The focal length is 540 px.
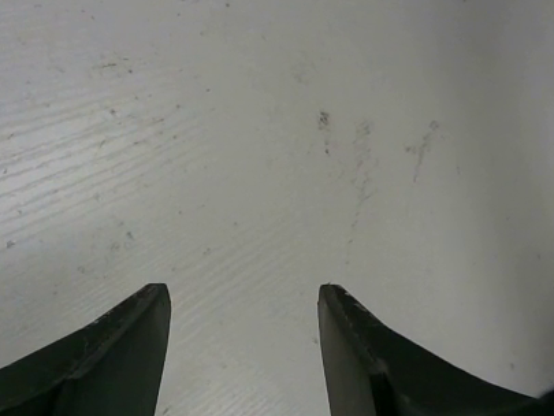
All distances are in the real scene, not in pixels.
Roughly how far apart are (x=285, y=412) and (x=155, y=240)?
0.096 m

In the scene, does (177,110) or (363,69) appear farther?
(363,69)

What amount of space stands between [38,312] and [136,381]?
0.083m

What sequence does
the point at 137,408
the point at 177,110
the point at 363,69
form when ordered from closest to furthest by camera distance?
the point at 137,408
the point at 177,110
the point at 363,69

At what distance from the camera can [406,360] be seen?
0.089 metres

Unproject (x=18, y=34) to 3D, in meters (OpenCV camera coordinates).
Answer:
(-0.097, -0.065, 0.199)

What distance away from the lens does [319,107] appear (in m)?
0.289

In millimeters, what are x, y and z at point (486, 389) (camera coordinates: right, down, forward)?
(30, 26, 75)

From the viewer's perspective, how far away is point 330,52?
0.304 meters

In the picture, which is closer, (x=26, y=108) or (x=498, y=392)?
(x=498, y=392)

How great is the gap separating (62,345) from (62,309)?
97 millimetres

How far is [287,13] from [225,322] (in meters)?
0.169

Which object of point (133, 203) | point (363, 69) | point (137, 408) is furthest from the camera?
point (363, 69)

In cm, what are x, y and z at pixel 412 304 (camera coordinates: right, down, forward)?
(7.6, 5.4, 30.0)

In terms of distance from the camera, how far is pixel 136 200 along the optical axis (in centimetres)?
21.2

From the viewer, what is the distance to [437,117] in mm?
356

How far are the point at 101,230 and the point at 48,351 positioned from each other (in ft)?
0.366

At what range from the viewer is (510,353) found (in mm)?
350

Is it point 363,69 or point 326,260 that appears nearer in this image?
point 326,260

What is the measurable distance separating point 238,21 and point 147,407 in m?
0.200

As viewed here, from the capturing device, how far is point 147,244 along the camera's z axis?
0.211m

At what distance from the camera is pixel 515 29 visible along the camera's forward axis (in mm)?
454

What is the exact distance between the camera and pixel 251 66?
266 millimetres
